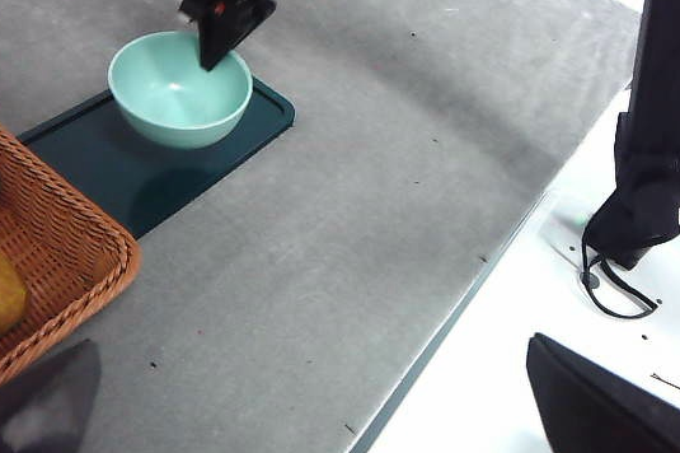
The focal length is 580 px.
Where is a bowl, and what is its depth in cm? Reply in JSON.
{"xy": [181, 104], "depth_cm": 56.8}
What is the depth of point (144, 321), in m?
0.465
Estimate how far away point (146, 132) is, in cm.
51.0
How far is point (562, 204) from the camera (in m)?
0.617
